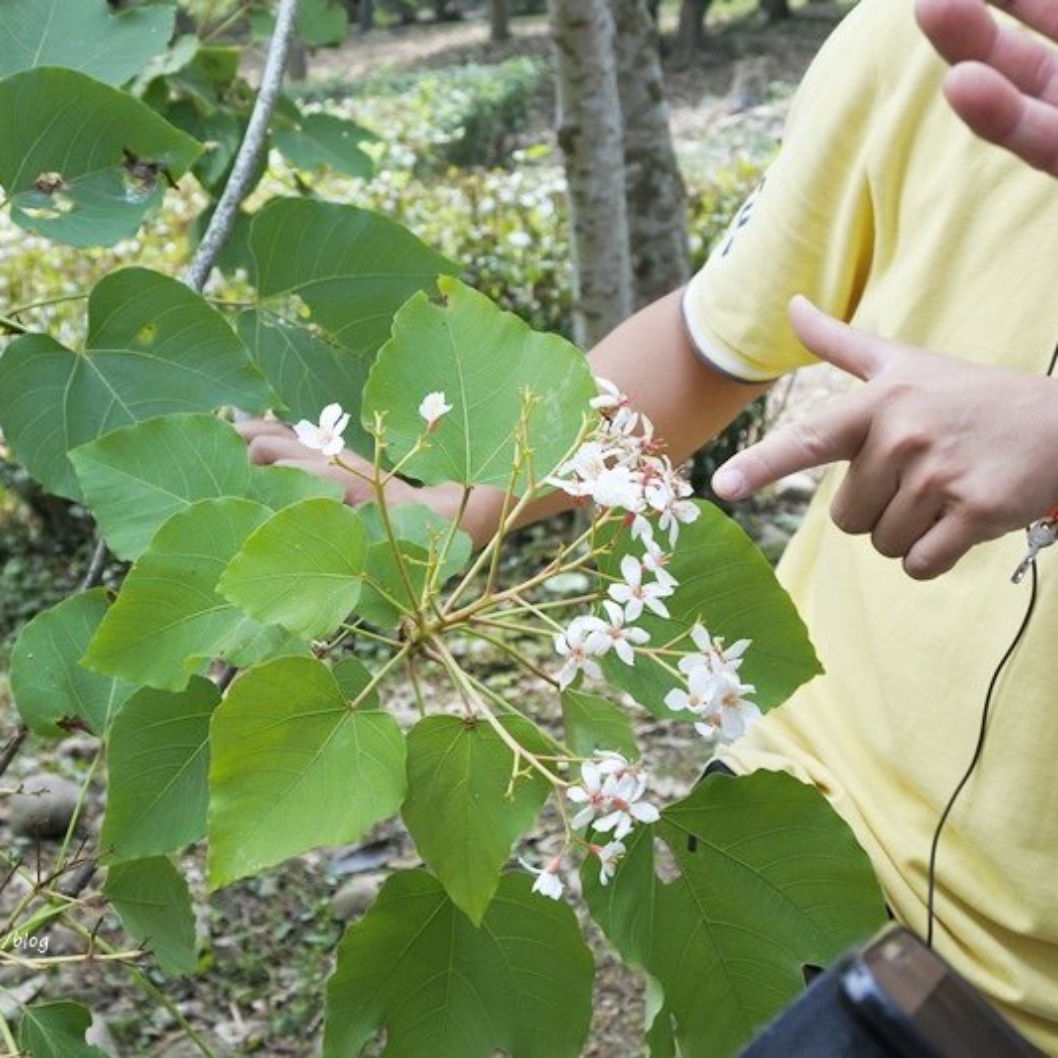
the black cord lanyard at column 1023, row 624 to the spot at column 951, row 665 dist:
0.06m
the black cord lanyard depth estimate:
1.31m
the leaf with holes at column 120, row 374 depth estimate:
1.38m
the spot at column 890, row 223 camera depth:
1.40m
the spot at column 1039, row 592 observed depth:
1.32m
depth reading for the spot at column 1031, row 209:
1.34m
